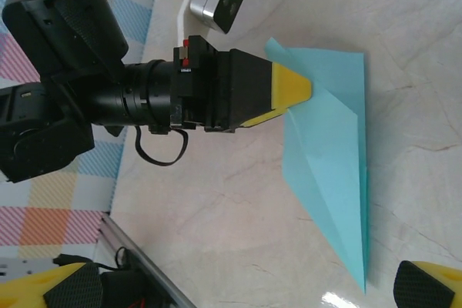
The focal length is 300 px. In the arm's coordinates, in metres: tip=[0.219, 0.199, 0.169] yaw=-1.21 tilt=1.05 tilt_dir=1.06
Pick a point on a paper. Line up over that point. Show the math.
Paper: at (324, 160)
Going straight down, the gripper lands at: (431, 259)
Error right in the picture ≈ -0.058 m
Error up in the picture ≈ 0.074 m
Picture right, in the arm's axes = (cos(yaw), sin(yaw)) = (cos(-1.21), sin(-1.21)) = (0.353, -0.936)
Picture up, in the arm's axes = (-sin(yaw), cos(yaw)) = (0.936, 0.353)
Move = error right × picture right + error up × picture up = -0.058 × (0.353, -0.936) + 0.074 × (0.936, 0.353) = (0.049, 0.080) m
Target = tip + move = (0.219, 0.199) + (0.049, 0.080) = (0.268, 0.279) m
Length of the move = √(0.049² + 0.080²) = 0.094 m
Lined up already (within 0.02 m)? 0.094 ≥ 0.02, so no
